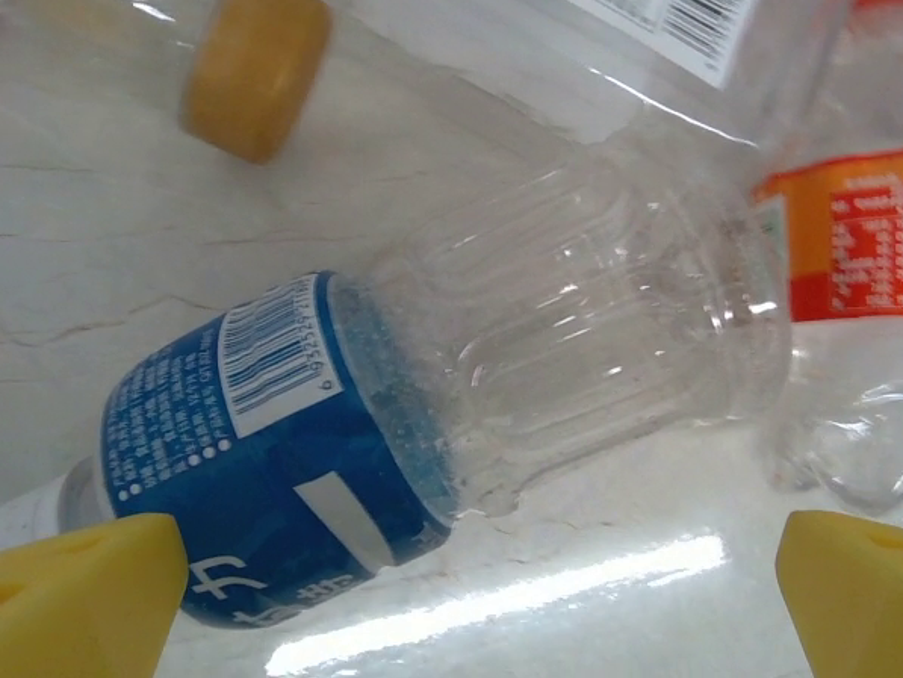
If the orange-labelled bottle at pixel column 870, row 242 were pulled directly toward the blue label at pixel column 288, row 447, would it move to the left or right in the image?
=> left
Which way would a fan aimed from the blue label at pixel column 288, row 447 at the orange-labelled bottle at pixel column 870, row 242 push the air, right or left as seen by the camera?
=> right
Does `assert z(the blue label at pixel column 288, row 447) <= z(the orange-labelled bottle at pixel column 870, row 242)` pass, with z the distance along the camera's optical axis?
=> yes
